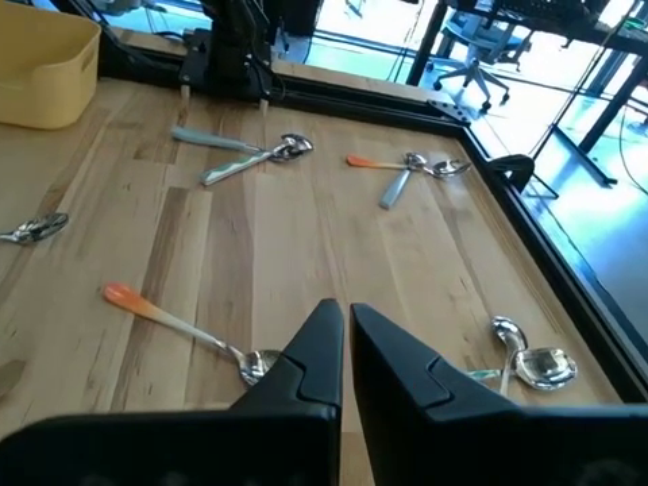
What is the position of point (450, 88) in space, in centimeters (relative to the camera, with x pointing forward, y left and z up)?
(343.2, -98.3, 120.4)

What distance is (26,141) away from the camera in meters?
0.436

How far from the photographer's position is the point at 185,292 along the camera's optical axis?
1.149ft

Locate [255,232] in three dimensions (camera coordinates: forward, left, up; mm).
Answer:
(423, 66, 10)

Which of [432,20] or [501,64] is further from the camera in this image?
[501,64]

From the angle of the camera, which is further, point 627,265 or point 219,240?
point 627,265

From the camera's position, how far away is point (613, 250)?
7.490 ft

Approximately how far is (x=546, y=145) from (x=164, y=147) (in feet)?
10.561

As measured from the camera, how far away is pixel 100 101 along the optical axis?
1.717 feet

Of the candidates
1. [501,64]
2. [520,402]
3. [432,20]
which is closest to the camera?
[520,402]

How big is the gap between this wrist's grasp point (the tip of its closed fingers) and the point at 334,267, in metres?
0.304

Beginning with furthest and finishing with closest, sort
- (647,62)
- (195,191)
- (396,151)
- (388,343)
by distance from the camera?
1. (647,62)
2. (396,151)
3. (195,191)
4. (388,343)

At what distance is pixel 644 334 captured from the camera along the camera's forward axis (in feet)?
6.050

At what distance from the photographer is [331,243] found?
1.438 ft

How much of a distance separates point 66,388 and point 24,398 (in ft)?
0.075

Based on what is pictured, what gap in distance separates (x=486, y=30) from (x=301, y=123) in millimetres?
3020

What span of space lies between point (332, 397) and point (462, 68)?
12.246 ft

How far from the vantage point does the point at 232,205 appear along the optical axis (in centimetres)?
44.3

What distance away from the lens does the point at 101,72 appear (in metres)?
0.568

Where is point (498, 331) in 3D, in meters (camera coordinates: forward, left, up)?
(0.399, -0.158, -0.080)

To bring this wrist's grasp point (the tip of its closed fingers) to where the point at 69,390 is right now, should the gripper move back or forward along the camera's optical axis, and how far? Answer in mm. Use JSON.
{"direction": "forward", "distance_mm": 162}

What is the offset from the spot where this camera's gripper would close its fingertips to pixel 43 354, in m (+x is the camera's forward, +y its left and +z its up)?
(0.174, 0.193, -0.055)

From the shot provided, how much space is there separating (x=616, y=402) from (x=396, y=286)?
209 millimetres

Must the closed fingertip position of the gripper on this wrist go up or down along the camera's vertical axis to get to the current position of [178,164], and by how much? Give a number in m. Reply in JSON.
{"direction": "up", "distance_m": 0.105}

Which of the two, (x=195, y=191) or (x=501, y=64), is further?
(x=501, y=64)

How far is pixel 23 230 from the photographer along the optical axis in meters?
0.351

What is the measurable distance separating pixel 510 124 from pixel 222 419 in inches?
139.74
